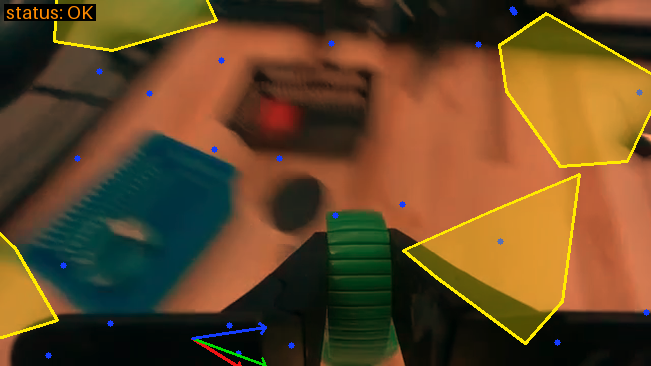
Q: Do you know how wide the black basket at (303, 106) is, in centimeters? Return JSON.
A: {"value_cm": 15.2}
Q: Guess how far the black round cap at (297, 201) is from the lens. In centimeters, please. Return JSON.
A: {"value_cm": 21.8}
